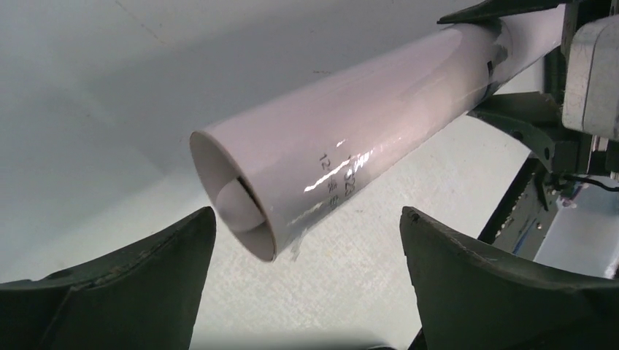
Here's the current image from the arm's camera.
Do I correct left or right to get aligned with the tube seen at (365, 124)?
For the tube seen at (365, 124), it's right.
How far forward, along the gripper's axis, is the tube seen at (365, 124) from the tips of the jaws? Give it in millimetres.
That'd be 28 millimetres.
